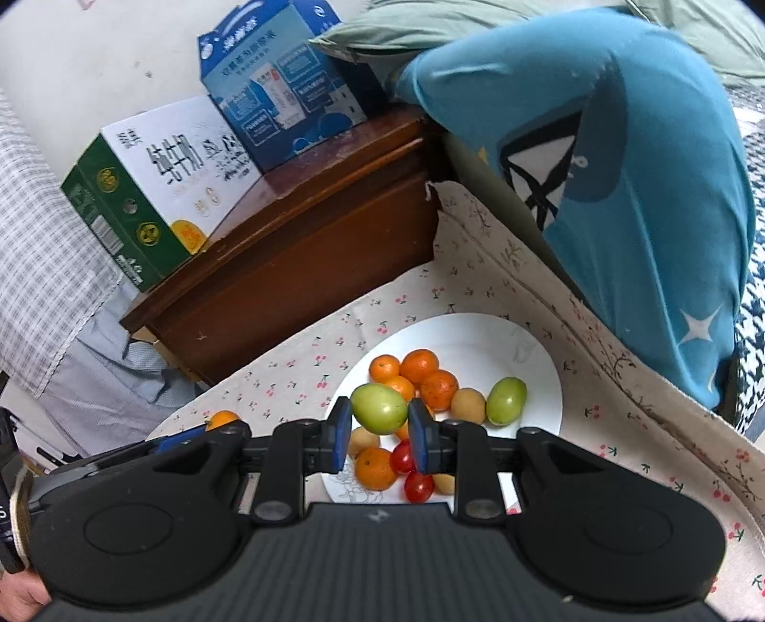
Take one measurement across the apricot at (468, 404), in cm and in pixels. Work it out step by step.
True size: about 2.6 cm
Edges: (451, 401), (485, 408)
Size in pixels = sqrt((485 - 451)^2 + (408 - 401)^2) = 35 px
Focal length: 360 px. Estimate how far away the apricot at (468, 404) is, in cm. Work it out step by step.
Depth = focal length * true size / size in pixels = 360 * 2.6 / 35 = 26.7 cm
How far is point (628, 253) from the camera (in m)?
0.121
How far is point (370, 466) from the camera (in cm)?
24.3
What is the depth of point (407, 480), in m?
0.231
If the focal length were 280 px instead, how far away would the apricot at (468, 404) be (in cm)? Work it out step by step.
Depth = focal length * true size / size in pixels = 280 * 2.6 / 35 = 20.8 cm
